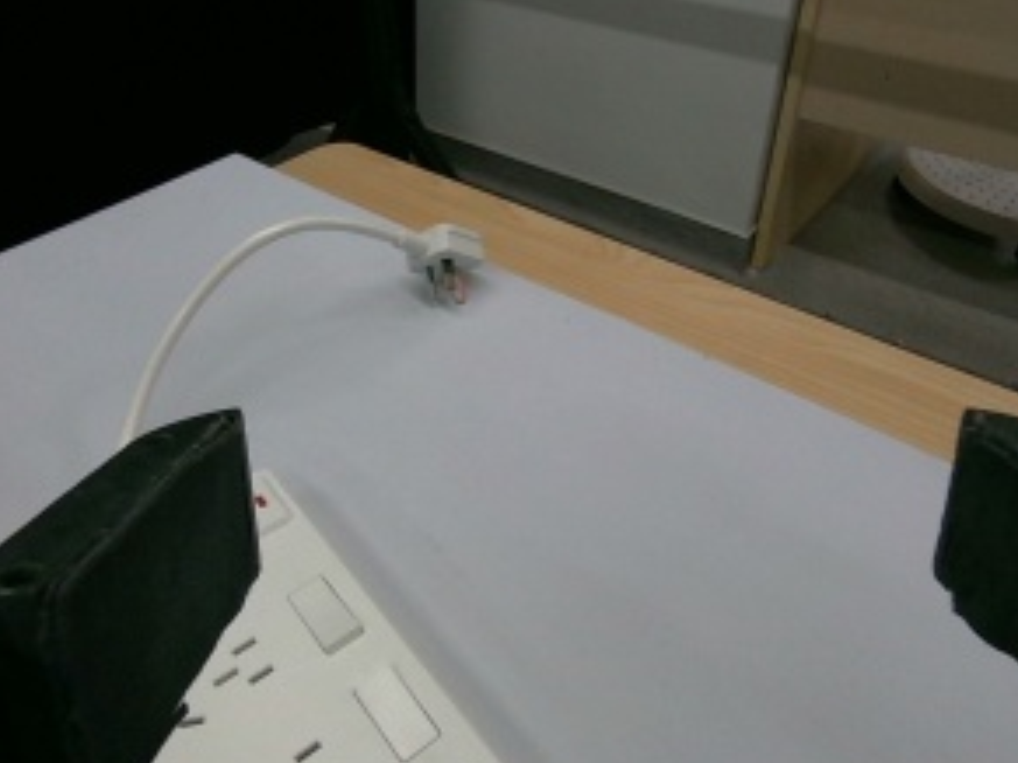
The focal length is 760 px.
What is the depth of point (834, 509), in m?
0.317
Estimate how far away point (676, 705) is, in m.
0.255
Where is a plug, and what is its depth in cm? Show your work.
Position in the image: (442, 250)
Opposite edges: (431, 288), (455, 226)
Size in the image = sqrt((455 - 431)**2 + (288 - 226)**2) = 66 px
Actual size ~ 3.7 cm
Distance from the camera = focal length * actual size / size in the image = 760 * 3.7 / 66 = 42.6 cm
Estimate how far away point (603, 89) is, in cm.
152.9
